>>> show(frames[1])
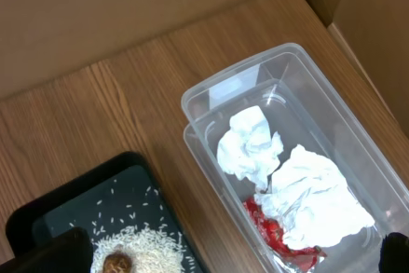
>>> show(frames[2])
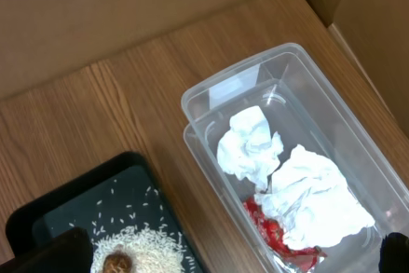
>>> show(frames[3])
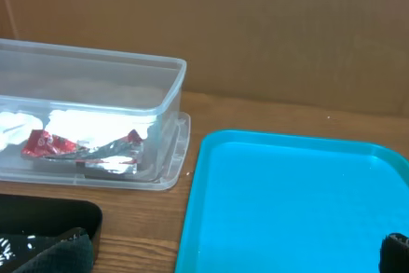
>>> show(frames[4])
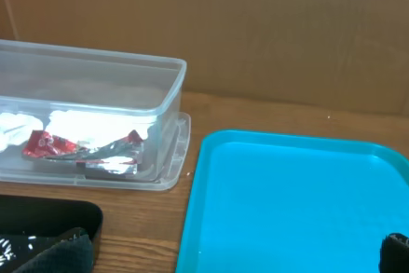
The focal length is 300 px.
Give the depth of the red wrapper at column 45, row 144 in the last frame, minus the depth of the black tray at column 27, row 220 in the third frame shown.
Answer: 5.0 centimetres
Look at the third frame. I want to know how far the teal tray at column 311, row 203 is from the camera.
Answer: about 36.5 centimetres
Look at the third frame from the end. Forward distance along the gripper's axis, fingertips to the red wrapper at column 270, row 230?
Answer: about 24.0 centimetres
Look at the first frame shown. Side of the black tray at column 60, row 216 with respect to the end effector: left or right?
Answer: left
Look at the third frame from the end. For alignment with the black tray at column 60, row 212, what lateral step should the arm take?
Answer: left by 24.1 centimetres
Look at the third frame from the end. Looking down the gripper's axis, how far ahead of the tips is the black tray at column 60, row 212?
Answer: about 25.0 centimetres
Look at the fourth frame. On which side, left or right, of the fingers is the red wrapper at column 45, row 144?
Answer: left
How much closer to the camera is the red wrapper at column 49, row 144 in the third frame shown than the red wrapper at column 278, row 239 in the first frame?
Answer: 8.1 centimetres
